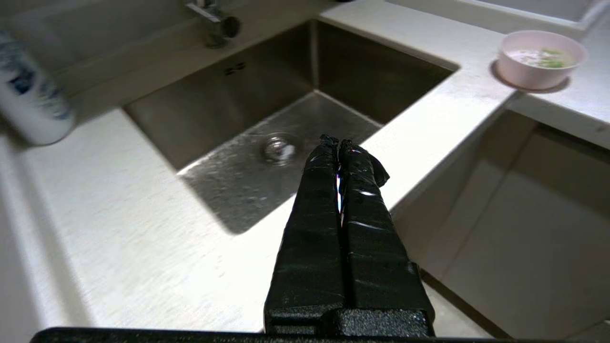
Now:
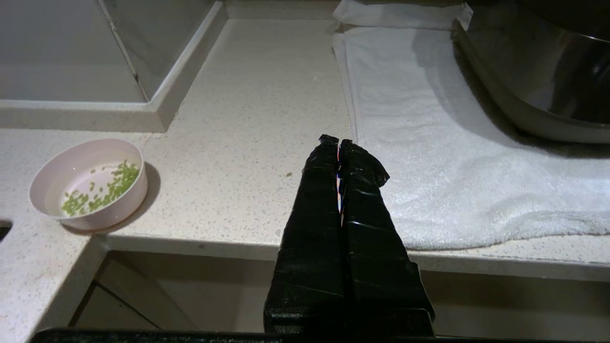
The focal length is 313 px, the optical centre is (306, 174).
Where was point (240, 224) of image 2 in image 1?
hidden
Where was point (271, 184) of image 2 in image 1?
hidden
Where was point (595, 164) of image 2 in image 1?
out of view
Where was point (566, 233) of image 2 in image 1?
out of view
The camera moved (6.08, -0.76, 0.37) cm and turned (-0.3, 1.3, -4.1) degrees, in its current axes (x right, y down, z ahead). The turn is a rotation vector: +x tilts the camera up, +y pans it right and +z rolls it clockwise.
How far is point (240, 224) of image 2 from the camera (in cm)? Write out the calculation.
In image 1: hidden, so can't triangulate
Depth ≈ 35.8 cm
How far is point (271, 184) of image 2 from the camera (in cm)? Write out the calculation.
In image 1: hidden, so can't triangulate
Depth ≈ 39.4 cm
